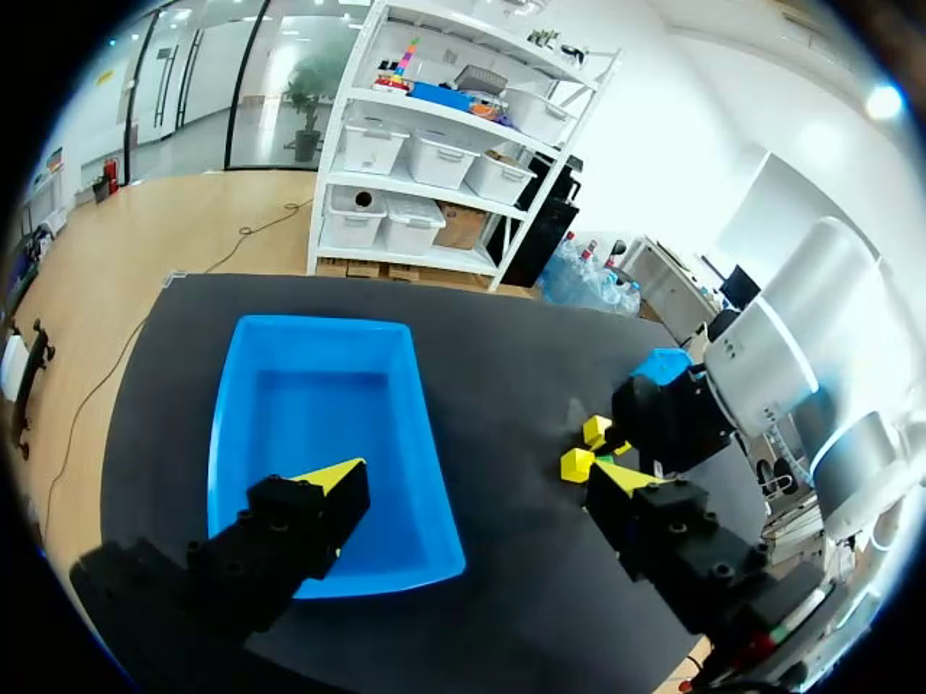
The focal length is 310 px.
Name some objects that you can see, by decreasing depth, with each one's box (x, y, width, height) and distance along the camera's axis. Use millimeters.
large plastic water bottle: [538, 231, 42, 63]; 1895 mm
white storage shelf: [317, 230, 181, 46]; 1763 mm
cardboard box: [434, 201, 52, 49]; 1627 mm
clear plastic bin: [383, 194, 63, 60]; 1397 mm
clear plastic bin: [466, 153, 71, 52]; 1346 mm
clear plastic bin: [323, 187, 63, 60]; 1269 mm
white storage shelf: [327, 155, 200, 65]; 1201 mm
clear plastic bin: [409, 130, 71, 59]; 1181 mm
clear plastic bin: [343, 117, 66, 58]; 1046 mm
white storage shelf: [347, 87, 211, 72]; 1011 mm
blue block: [631, 348, 61, 38]; 481 mm
yellow block: [583, 415, 29, 36]; 367 mm
yellow block: [560, 448, 35, 35]; 318 mm
blue plastic tray: [207, 315, 259, 284]; 265 mm
yellow block: [595, 460, 72, 36]; 90 mm

